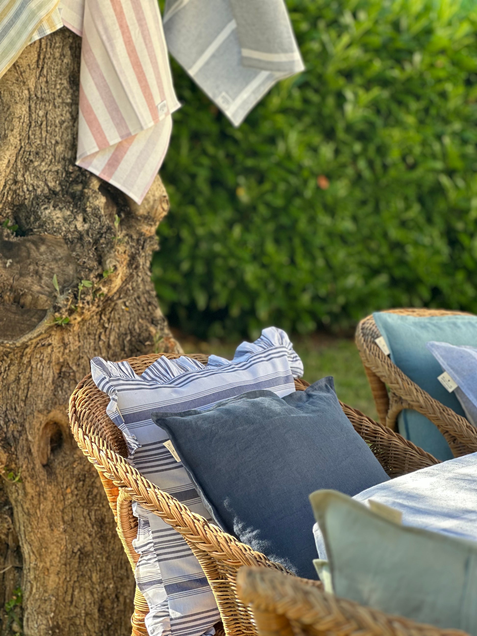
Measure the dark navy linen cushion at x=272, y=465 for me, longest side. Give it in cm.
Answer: 48
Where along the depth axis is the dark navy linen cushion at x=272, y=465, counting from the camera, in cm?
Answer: 189
